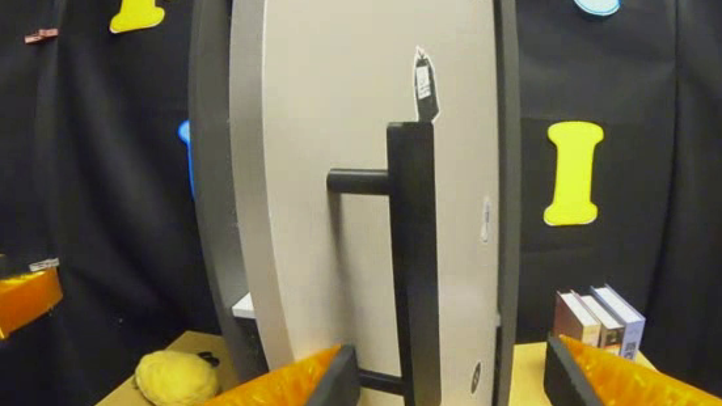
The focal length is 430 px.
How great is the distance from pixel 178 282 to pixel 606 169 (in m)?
1.393

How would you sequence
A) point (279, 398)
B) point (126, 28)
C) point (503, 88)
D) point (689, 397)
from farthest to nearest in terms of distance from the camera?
point (126, 28)
point (503, 88)
point (279, 398)
point (689, 397)

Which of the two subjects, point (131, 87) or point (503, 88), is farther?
point (131, 87)

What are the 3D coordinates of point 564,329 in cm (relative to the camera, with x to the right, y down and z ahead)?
(43.8, 33.6, 82.9)

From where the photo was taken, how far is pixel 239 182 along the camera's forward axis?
0.153 m

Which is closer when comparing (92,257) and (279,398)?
(279,398)

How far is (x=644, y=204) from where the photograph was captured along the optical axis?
48.32 inches

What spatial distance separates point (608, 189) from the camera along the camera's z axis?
1228mm

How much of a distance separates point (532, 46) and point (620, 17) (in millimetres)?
368

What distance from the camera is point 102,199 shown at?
1.063 meters

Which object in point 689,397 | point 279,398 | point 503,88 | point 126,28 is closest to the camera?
point 689,397

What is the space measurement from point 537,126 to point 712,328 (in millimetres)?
1001

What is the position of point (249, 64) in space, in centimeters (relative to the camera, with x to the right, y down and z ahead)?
(-4.3, -5.6, 14.3)

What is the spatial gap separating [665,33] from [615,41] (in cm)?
23.2

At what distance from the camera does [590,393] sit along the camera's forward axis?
10.0cm

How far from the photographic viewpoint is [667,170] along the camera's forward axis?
1190 mm

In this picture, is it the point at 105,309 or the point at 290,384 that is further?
the point at 105,309

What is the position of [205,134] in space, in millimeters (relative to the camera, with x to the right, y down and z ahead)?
(-238, -110, 598)

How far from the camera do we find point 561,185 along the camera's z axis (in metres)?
1.241

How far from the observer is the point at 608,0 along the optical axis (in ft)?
3.515

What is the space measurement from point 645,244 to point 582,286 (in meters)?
0.294

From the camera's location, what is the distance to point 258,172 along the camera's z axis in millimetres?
149

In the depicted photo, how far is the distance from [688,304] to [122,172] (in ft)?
6.126
